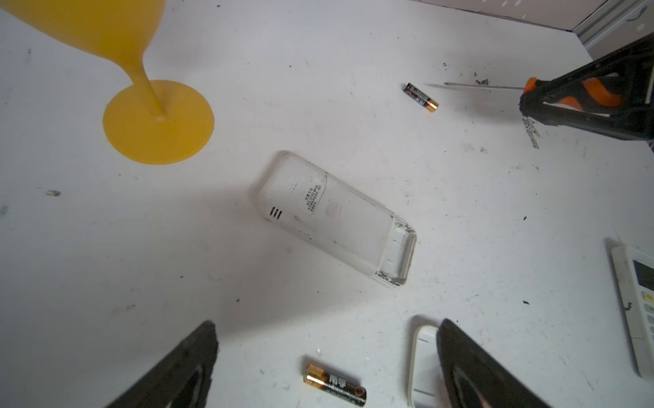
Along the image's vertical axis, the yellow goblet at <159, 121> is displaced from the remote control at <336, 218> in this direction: up.
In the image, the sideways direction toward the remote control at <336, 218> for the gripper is right.
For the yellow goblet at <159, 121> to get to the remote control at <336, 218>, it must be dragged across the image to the right.
